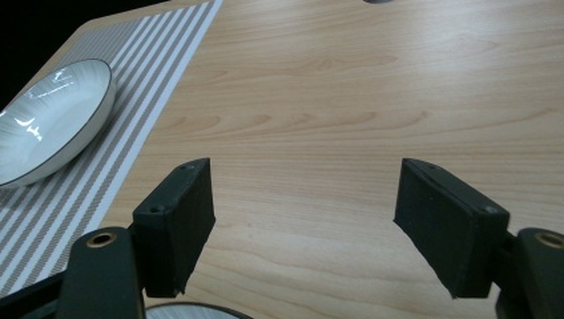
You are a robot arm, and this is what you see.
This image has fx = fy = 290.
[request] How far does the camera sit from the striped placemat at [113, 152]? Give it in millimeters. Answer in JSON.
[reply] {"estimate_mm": 287}
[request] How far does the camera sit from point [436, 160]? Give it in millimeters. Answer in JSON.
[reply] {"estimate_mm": 175}
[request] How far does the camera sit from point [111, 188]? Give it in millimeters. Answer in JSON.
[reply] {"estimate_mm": 260}
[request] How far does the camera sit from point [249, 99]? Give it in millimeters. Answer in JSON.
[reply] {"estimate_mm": 263}
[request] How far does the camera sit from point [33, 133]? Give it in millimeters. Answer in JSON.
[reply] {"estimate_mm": 354}
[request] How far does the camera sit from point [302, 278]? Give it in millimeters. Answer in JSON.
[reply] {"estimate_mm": 164}
